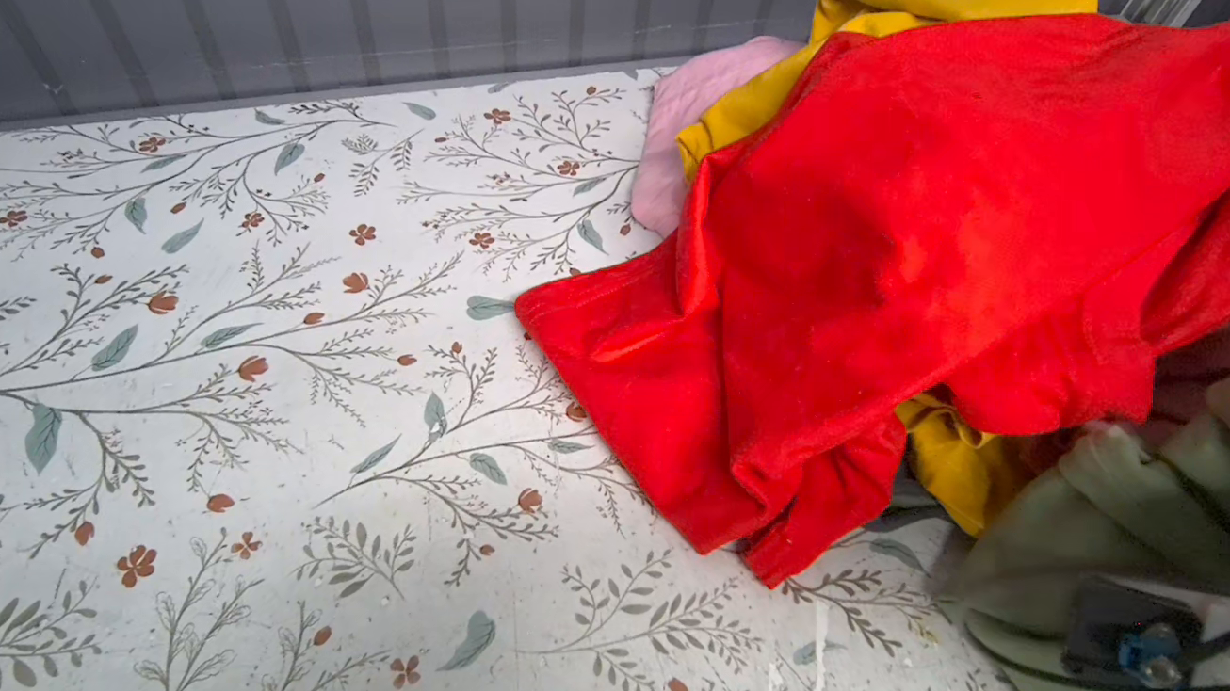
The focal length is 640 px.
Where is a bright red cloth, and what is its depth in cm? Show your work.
Pixel: (1009, 202)
Opposite edges: (899, 35), (1109, 415)
Size in the image = √((1109 - 899)² + (415 - 35)²) = 434 px
True size ≈ 17.1 cm
Depth = focal length × true size / size in the image = 640 × 17.1 / 434 = 25.2 cm
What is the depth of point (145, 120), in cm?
44.8
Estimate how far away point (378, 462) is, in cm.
31.1
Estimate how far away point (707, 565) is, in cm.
29.0
